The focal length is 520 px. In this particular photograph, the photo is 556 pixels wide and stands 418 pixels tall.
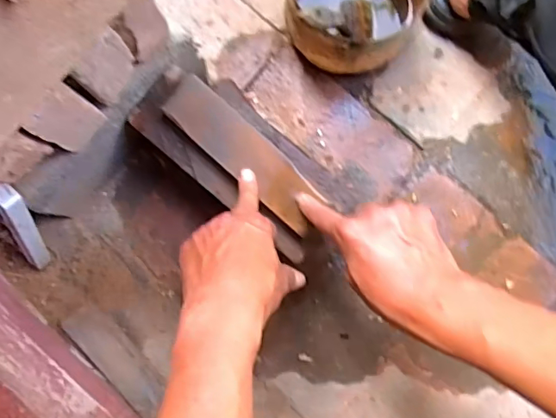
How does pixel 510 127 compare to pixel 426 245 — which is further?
pixel 510 127

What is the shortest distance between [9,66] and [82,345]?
0.374m

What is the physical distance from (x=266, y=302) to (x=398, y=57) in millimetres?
421

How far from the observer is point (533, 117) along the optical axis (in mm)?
659

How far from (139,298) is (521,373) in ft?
1.472

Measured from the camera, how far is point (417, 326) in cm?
38.8

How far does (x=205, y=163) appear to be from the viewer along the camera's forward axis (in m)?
0.548

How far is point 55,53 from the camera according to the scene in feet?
1.317

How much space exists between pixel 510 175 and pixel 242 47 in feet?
1.222

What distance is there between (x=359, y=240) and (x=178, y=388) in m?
0.183

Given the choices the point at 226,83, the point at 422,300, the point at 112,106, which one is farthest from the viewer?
the point at 226,83

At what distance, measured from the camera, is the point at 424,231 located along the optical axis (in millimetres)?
427

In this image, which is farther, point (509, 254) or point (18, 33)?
point (509, 254)

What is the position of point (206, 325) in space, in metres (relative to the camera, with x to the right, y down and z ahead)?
(-0.048, 0.077, 0.348)

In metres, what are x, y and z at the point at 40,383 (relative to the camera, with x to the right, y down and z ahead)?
(-0.266, 0.196, 0.583)

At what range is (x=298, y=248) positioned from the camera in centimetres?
54.5

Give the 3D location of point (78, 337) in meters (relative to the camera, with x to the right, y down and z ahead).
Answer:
(-0.243, 0.155, 0.631)

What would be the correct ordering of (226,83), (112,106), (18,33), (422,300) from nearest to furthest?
1. (18,33)
2. (422,300)
3. (112,106)
4. (226,83)

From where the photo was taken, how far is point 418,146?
65.6 centimetres

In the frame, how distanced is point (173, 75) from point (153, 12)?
78 mm

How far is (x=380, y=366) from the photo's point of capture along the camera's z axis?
641 mm

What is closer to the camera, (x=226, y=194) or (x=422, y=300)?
(x=422, y=300)

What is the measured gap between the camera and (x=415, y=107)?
660mm
